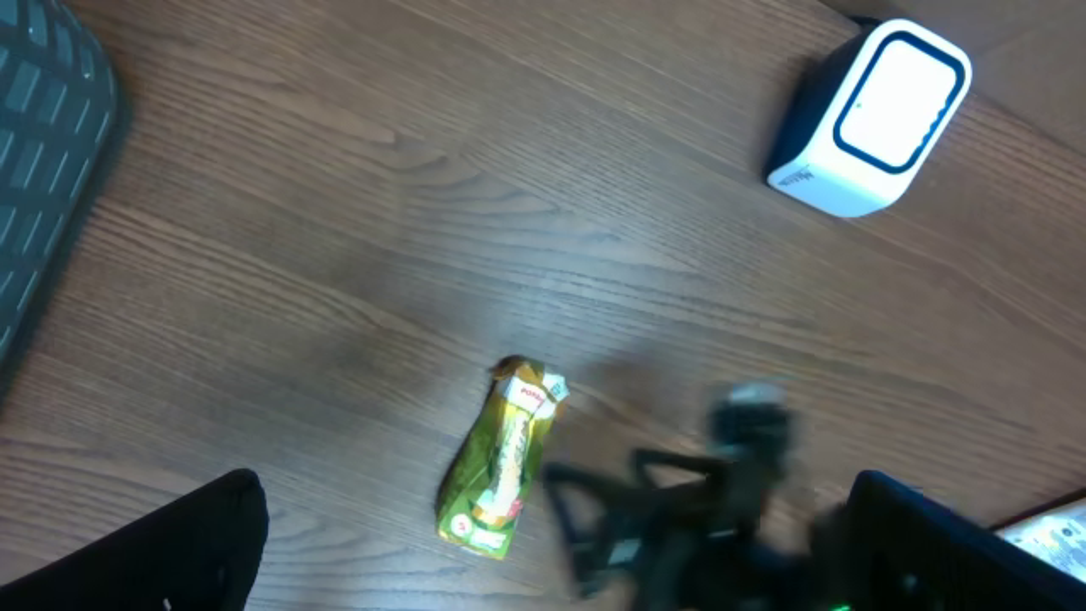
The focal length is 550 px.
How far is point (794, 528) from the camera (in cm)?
47.4
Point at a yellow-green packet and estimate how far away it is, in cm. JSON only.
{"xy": [496, 465], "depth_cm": 37.7}
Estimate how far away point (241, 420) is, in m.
0.389
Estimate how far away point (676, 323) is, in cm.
44.7
